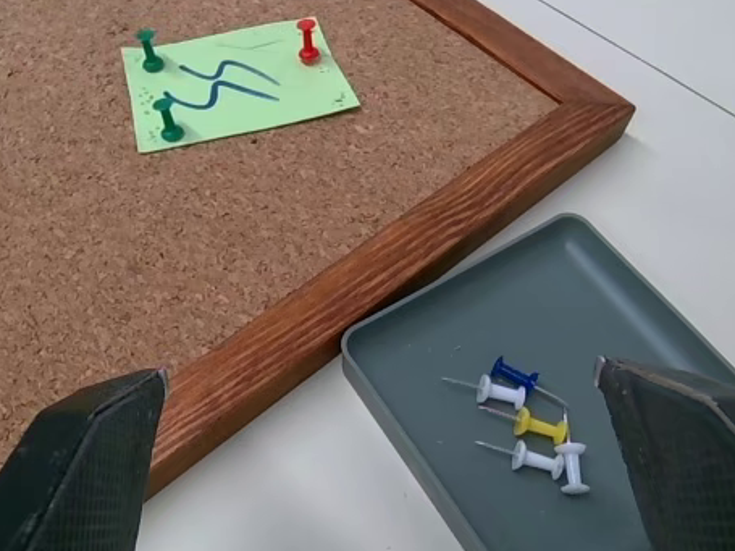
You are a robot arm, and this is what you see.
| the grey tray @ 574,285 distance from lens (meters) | 0.201 |
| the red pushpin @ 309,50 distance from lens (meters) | 0.232 |
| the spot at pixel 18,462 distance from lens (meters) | 0.065 |
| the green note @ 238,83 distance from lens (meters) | 0.227 |
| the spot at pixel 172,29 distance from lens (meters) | 0.240 |
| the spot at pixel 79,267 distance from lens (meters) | 0.182 |
